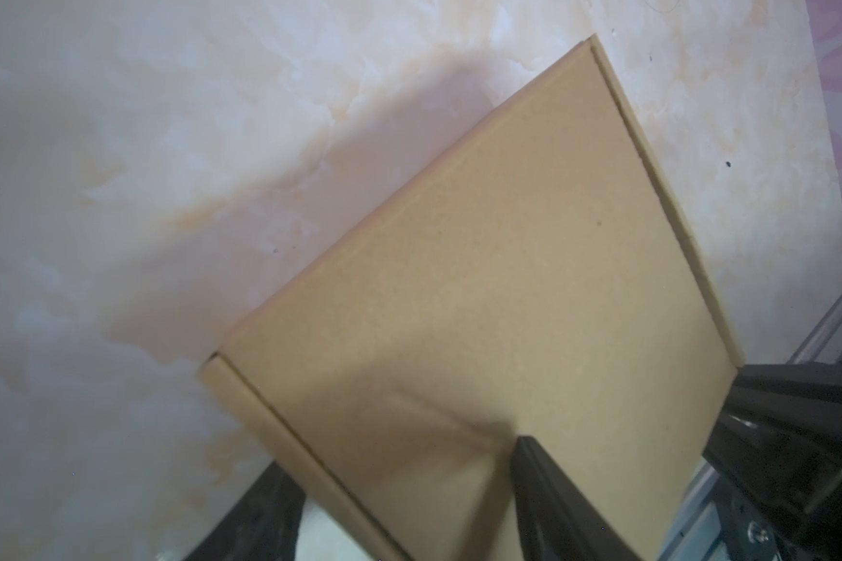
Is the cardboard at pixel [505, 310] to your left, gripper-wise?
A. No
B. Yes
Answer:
A
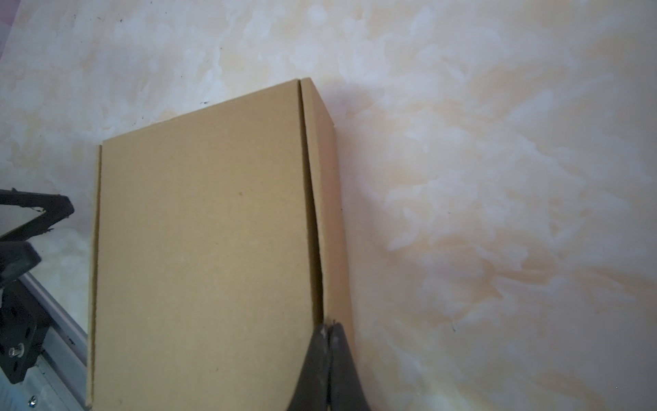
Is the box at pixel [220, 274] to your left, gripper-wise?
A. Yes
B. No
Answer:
A
